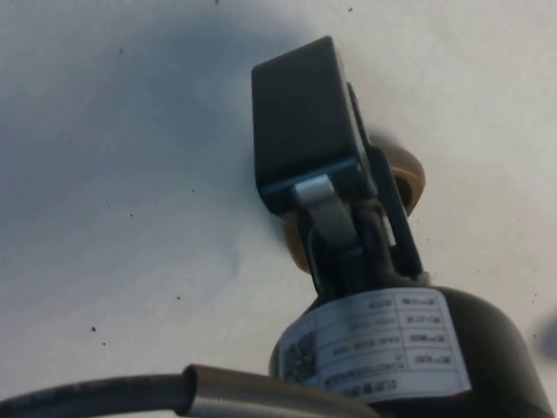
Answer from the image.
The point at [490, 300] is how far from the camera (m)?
I'd say 0.388m.

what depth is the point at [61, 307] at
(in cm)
The point at [61, 307] sits about 33.4cm away.

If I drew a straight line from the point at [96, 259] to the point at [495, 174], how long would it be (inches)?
Roughly 9.2in in a straight line.

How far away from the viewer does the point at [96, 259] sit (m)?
0.309m.

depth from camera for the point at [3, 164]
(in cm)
It's about 25.6cm away.

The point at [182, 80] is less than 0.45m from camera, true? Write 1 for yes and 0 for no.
1

